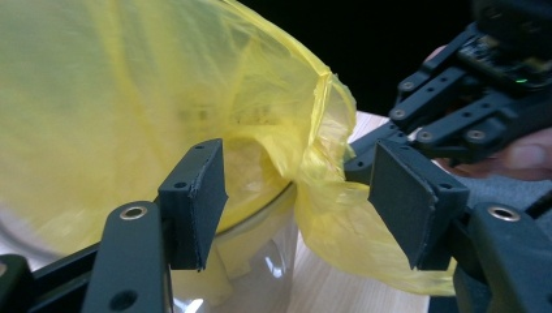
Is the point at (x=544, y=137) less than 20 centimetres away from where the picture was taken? yes
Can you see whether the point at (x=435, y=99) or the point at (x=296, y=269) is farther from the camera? The point at (x=296, y=269) is farther.
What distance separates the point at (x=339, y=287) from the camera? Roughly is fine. Estimated at 25 centimetres.
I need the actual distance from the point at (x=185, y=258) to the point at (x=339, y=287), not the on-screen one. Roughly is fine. I get 21 centimetres.
